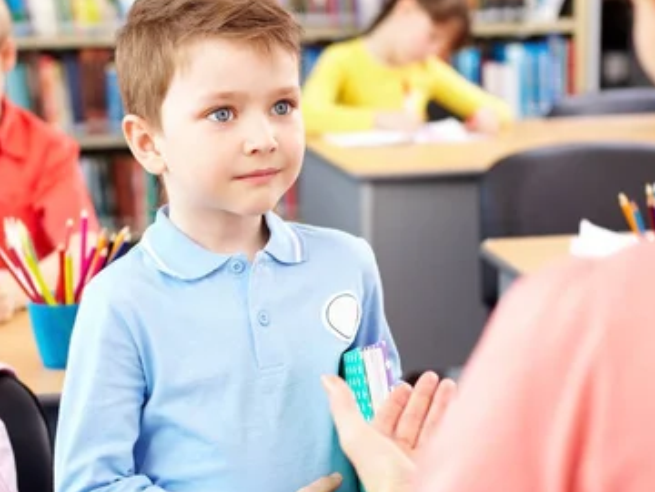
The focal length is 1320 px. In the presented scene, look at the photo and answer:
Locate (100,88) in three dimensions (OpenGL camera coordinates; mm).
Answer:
(-887, 617, -5146)

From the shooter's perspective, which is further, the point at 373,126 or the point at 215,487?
the point at 373,126

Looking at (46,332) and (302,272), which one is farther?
(46,332)

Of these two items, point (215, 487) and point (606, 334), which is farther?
point (215, 487)

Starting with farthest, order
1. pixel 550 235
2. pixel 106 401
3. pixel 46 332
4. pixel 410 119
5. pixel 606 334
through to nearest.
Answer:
1. pixel 410 119
2. pixel 550 235
3. pixel 46 332
4. pixel 106 401
5. pixel 606 334

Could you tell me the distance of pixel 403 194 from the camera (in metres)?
3.48

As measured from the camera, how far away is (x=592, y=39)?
5622mm

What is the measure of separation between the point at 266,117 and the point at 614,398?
0.85 m

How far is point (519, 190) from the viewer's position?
2.92 metres

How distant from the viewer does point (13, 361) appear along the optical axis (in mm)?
1855

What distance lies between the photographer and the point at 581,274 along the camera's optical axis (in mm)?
581

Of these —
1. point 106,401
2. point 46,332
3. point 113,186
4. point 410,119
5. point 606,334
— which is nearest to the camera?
point 606,334

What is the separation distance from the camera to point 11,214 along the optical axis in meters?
2.40

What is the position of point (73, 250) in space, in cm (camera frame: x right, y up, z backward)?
(-36, -1, -187)

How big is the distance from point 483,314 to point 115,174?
2105 mm

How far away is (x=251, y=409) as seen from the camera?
133 centimetres

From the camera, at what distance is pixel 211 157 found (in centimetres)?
135

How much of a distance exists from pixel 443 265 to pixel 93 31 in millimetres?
2108

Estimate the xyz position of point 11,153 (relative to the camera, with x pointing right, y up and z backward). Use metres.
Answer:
(-0.58, 0.17, -2.41)

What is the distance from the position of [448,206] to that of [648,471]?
296cm

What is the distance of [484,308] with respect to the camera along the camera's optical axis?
3.57 meters

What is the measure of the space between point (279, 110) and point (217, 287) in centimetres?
20

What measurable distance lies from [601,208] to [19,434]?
1778 millimetres
